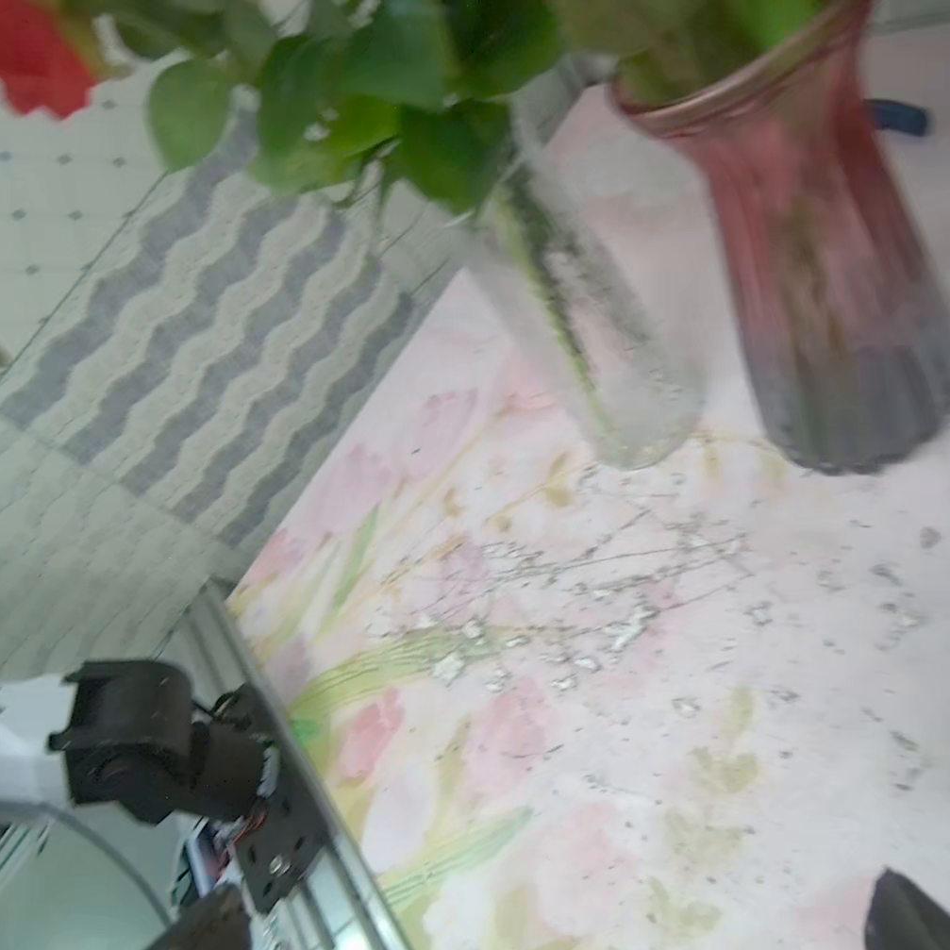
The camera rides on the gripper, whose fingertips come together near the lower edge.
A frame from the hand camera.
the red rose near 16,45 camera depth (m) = 0.249
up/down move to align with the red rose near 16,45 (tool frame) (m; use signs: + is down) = -0.144
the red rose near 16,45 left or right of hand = left
